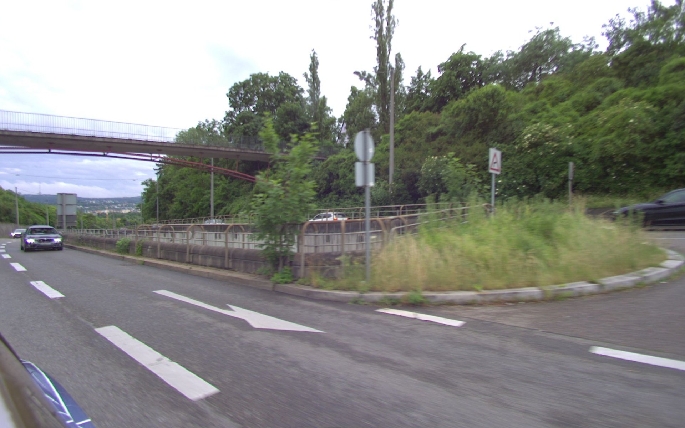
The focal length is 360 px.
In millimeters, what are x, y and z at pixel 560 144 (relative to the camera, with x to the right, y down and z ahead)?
(13285, -3923, 21151)

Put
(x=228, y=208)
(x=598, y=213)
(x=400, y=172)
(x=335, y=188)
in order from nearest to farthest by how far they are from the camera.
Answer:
(x=598, y=213)
(x=400, y=172)
(x=335, y=188)
(x=228, y=208)

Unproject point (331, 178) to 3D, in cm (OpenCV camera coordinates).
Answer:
(-58, -322, 3432)

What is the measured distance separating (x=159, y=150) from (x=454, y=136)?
23.9 m

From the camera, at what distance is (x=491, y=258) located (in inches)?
264

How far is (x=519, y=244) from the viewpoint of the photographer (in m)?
7.06

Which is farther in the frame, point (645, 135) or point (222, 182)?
point (222, 182)

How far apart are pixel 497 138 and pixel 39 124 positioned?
3081 centimetres

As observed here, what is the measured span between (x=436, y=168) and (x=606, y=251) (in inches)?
703

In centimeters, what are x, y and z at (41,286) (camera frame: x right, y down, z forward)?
(-693, 168, 833)

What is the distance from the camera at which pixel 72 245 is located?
886 inches

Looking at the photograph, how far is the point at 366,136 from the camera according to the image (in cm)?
688

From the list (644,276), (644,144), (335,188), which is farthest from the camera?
(335,188)

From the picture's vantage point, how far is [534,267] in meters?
6.59

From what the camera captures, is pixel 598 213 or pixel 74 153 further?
pixel 74 153

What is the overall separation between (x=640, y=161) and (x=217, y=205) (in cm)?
5054

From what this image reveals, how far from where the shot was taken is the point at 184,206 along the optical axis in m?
62.4

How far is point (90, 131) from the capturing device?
2889cm

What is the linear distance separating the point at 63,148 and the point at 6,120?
331 cm

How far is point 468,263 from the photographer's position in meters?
6.54

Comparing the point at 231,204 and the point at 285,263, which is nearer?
the point at 285,263

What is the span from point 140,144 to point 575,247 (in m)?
29.1

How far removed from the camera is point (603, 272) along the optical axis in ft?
20.9
